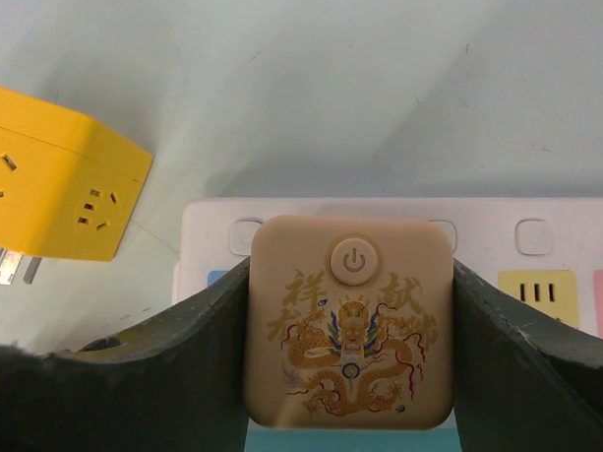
How far off is the round power button at pixel (x=352, y=255) from the yellow cube adapter at pixel (x=39, y=173), in cm? Roughly is fine. Answer in a sentence.
Answer:
It's about 13 centimetres.
The round power button and the yellow cube adapter: which of them is farther from the lens? Answer in a sentence.
Answer:
I think the yellow cube adapter.
In this picture, how far from the camera is the beige square plug, in cm? Roughly is fine. Tell me briefly.
Answer:
Looks like 11 centimetres.
